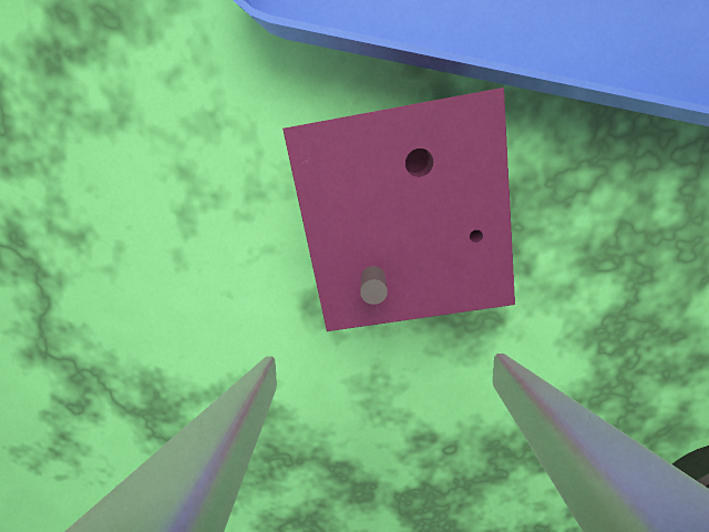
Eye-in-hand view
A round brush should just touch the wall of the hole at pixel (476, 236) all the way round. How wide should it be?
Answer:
0.5 cm
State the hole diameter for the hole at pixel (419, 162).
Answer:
1.0 cm
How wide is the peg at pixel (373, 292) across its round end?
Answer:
1.0 cm
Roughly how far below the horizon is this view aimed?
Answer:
71°
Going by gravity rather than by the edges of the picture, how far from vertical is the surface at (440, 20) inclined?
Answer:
90°
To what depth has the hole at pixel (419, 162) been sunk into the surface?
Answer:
1.3 cm
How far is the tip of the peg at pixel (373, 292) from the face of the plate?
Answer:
1.4 cm
